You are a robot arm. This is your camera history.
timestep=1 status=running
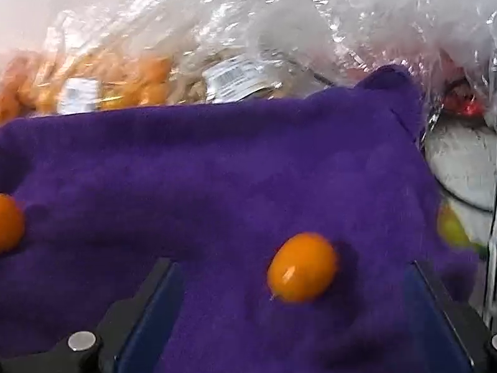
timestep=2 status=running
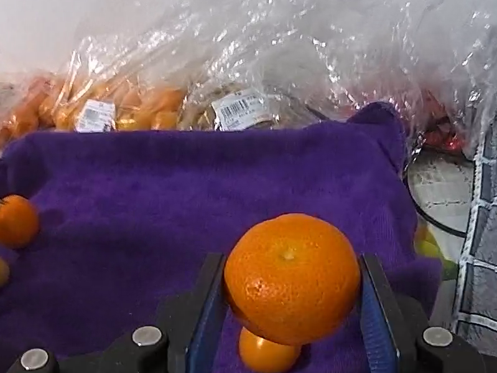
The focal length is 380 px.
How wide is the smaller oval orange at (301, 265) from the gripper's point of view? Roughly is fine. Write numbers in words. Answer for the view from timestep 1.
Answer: thirty-one millimetres
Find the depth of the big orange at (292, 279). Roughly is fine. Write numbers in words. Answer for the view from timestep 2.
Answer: ninety-nine millimetres
